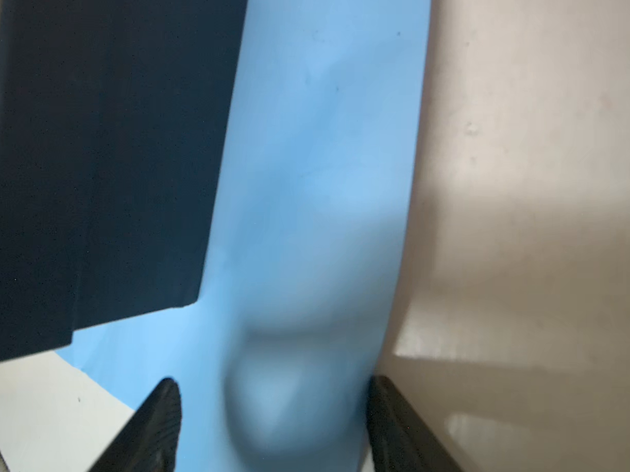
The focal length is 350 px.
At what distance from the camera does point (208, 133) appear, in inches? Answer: approximately 4.6 in
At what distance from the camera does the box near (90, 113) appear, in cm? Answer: approximately 8.3 cm
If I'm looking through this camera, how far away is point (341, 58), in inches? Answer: approximately 3.9 in
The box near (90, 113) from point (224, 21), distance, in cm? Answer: approximately 5.6 cm
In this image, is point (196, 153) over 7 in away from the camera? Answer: no
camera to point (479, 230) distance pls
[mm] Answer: approximately 90 mm
